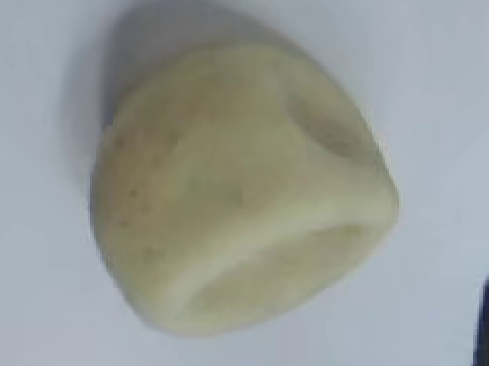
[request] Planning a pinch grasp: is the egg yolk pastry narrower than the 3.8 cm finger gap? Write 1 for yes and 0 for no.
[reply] 0
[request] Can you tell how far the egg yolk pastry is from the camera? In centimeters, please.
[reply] 19.9 cm.
